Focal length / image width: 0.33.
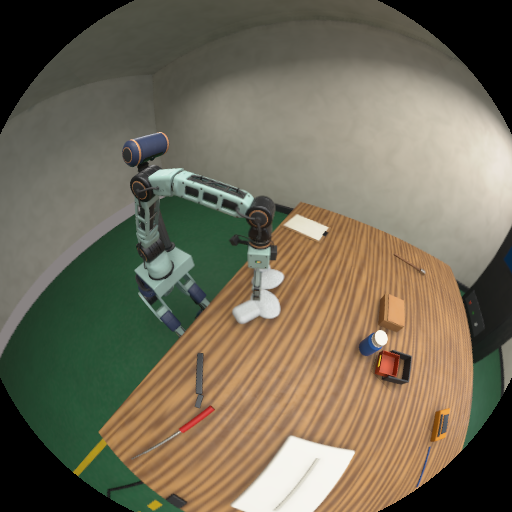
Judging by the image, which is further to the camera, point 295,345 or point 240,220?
point 240,220

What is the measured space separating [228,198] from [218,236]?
7.144 ft

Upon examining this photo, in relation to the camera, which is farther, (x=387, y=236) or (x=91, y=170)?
(x=91, y=170)

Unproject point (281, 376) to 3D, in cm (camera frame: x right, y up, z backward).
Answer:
(10.0, -47.1, -54.8)

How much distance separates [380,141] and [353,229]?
157.1 cm

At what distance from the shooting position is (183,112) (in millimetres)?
2610

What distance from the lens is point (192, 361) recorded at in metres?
0.579

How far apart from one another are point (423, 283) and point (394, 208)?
64.85 inches

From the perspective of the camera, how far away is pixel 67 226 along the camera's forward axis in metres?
2.165

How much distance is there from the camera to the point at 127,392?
0.863 m

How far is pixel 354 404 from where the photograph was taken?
418mm

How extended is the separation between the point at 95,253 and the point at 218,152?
3.120m

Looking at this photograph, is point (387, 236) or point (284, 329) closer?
point (284, 329)

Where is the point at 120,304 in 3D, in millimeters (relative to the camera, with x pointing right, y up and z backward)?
(-1625, -582, -1540)

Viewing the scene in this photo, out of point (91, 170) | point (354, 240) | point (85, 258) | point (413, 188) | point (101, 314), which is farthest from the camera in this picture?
point (91, 170)

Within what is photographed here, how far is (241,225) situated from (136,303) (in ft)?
6.264

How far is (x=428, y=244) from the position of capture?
5.911 feet

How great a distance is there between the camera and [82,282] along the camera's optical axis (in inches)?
66.57

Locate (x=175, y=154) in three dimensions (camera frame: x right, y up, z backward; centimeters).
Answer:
(-207.0, 261.0, -351.7)

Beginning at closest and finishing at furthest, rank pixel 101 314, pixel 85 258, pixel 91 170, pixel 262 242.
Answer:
1. pixel 262 242
2. pixel 101 314
3. pixel 85 258
4. pixel 91 170

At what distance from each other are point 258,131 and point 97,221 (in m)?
4.249

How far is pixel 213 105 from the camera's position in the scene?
7.482 feet

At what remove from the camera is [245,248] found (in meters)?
2.293
